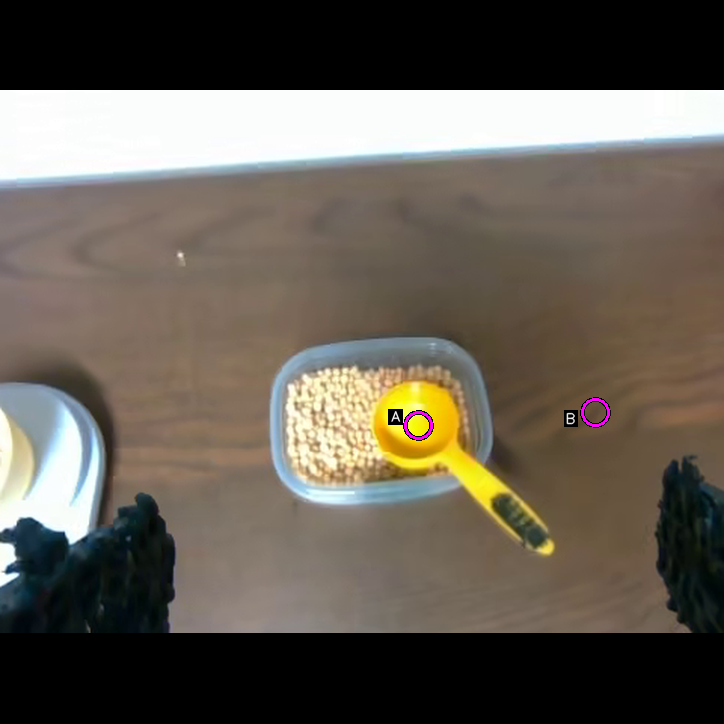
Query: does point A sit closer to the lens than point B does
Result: Yes
